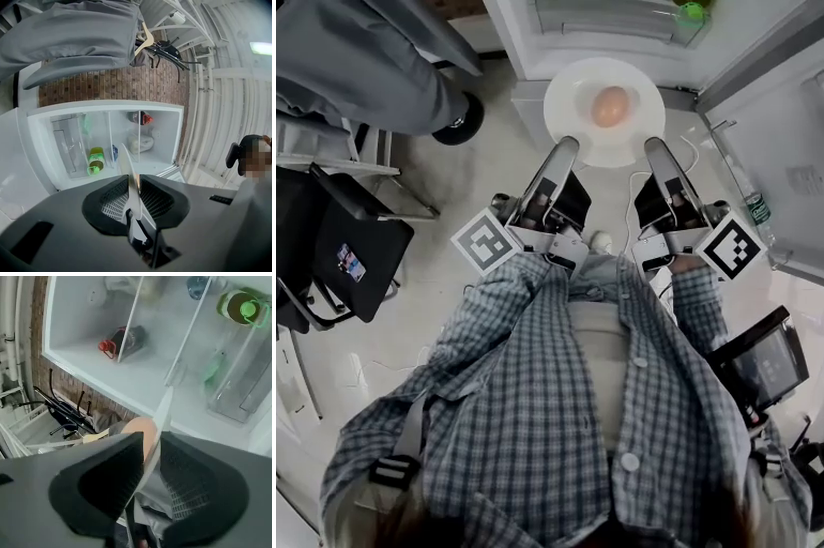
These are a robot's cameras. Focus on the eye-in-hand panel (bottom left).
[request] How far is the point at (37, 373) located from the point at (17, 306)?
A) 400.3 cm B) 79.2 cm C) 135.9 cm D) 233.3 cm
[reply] B) 79.2 cm
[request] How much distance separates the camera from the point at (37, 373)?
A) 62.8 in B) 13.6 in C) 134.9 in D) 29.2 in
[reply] A) 62.8 in
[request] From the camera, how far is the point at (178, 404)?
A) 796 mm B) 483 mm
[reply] B) 483 mm
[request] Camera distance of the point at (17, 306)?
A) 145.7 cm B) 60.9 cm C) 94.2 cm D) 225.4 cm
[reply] C) 94.2 cm
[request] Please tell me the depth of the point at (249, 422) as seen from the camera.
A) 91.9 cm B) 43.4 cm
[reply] B) 43.4 cm
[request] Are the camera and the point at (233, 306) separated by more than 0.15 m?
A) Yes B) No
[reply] A) Yes
